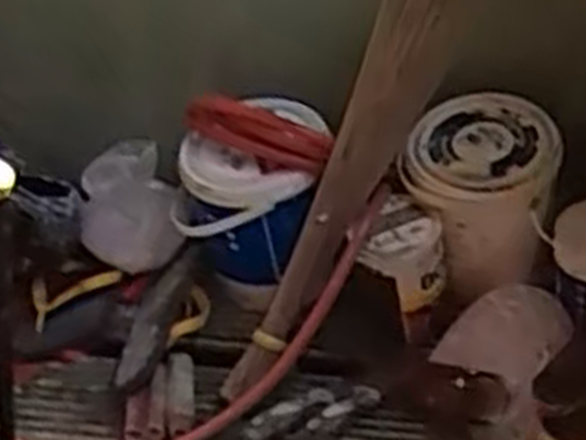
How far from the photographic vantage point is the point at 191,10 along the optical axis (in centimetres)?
162.1

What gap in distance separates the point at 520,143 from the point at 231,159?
32.8cm

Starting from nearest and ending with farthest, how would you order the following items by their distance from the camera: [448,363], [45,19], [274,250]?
[448,363] < [274,250] < [45,19]

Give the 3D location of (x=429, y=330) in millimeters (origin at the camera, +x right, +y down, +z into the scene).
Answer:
(161, 130, 1340)

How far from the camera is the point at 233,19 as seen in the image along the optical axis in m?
1.60

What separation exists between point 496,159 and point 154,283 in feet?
1.46

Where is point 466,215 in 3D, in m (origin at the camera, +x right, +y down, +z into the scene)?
(0.192, -0.005, 1.255)

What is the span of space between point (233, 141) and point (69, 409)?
351 mm

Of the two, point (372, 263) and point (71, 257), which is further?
point (71, 257)

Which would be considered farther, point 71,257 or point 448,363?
point 71,257

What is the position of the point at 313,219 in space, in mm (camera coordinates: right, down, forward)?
(22, -1, 1249)

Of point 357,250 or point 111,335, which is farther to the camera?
point 111,335

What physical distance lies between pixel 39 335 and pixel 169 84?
0.47m

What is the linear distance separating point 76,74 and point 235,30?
268mm

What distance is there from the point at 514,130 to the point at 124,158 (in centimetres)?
44.1

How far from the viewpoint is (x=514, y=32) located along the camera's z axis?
1.30 metres

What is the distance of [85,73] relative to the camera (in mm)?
1720

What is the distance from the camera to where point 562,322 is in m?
1.23

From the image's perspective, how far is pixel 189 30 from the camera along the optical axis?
5.400ft

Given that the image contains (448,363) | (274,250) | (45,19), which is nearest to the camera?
(448,363)

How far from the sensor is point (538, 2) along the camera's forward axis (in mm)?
1256

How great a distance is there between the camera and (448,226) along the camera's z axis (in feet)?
4.18

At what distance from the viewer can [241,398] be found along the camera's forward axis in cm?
126.7
